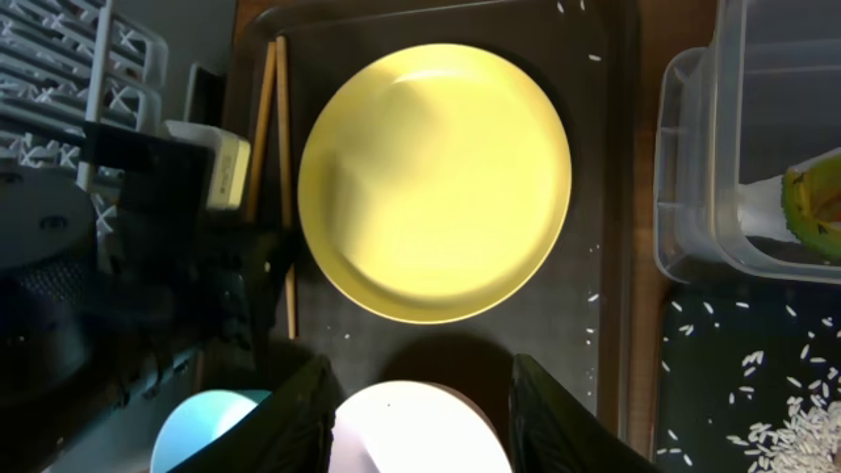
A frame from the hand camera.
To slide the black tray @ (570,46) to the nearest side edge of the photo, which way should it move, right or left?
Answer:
right
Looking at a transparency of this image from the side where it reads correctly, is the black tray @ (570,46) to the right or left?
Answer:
right
